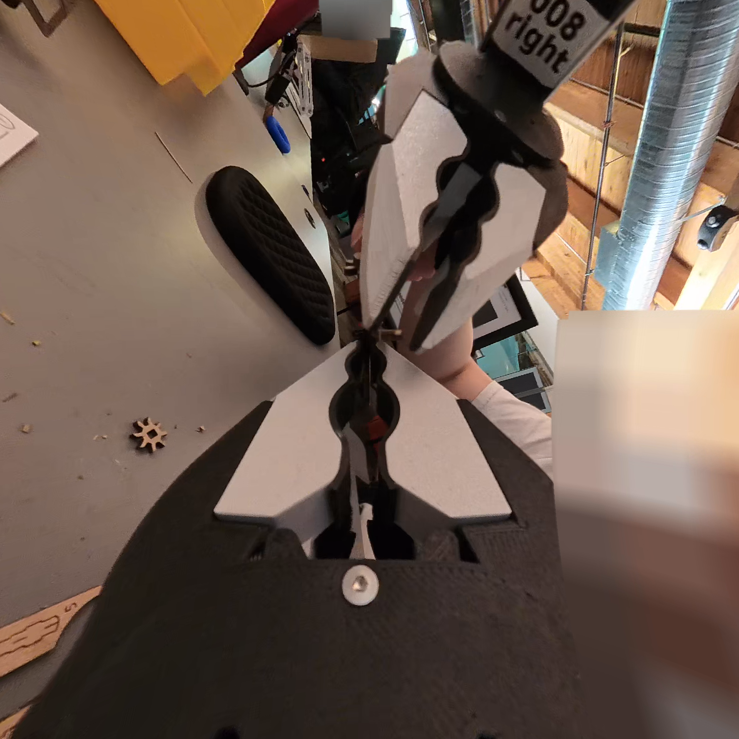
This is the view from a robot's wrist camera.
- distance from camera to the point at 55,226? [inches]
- Its depth is about 5.1 inches.
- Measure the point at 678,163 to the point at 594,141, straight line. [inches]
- approx 88.3 inches
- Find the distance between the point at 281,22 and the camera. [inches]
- That's 21.6 inches.
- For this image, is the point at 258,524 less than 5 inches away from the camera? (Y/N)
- Y
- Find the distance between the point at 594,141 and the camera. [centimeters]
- Around 375.5 centimeters.
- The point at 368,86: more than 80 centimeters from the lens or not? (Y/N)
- Y
